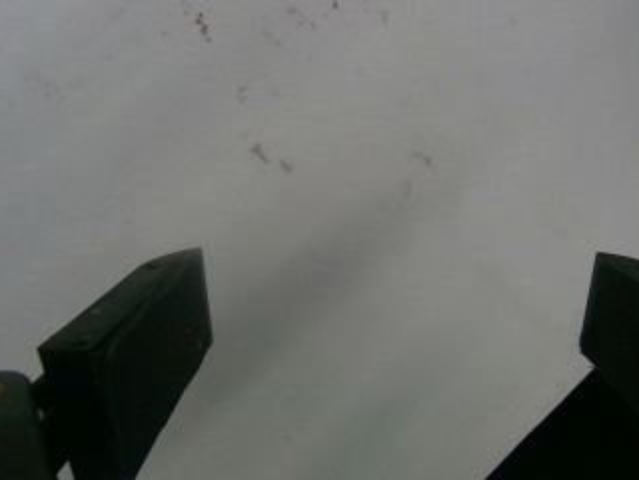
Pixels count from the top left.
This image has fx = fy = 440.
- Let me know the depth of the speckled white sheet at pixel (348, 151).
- 18.0 cm.
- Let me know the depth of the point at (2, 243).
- 15.6 cm.
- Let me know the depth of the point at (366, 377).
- 19.4 cm.
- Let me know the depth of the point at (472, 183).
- 19.6 cm.
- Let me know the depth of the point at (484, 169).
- 19.7 cm.
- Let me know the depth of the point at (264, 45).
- 16.7 cm.
